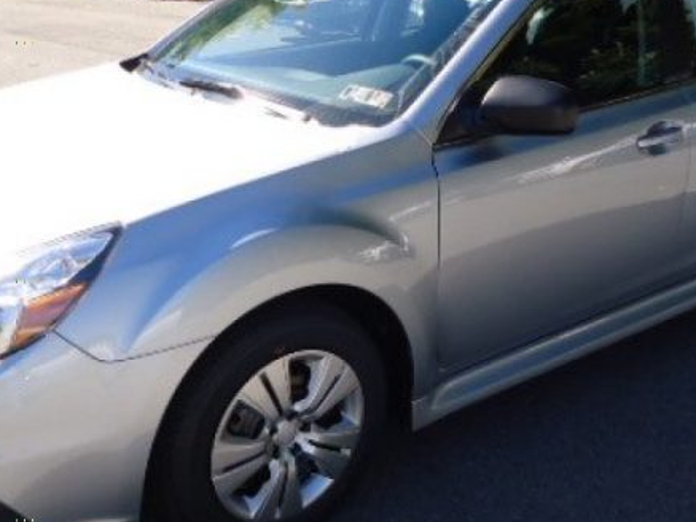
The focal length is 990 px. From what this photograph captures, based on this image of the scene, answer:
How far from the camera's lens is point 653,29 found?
3.60 meters

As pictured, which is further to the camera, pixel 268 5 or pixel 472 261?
pixel 268 5

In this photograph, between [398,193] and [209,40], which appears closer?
[398,193]

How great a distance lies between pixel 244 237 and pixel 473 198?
80cm

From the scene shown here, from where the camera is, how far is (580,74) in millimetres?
3359

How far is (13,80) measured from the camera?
10347mm

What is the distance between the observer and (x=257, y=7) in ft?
12.8

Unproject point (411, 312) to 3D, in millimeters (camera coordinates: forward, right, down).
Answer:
(2920, 186, 150)

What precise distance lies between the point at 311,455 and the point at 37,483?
0.79 meters

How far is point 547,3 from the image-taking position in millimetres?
3241

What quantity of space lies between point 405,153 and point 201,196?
2.13ft

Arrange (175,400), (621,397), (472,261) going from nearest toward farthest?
(175,400) → (472,261) → (621,397)

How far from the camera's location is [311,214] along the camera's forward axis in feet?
8.82

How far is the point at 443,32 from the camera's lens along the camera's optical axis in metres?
3.20

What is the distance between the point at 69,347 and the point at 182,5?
56.6 ft

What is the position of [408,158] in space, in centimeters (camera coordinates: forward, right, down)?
(288, 18, -30)

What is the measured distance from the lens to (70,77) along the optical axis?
3.90 m

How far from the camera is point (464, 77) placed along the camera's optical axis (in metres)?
3.03

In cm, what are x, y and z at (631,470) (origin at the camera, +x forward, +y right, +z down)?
(324, 91, 67)

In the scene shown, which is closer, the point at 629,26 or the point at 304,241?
the point at 304,241

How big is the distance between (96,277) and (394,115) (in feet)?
3.47

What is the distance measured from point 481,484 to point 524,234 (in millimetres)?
796

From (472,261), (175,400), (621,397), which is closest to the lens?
(175,400)
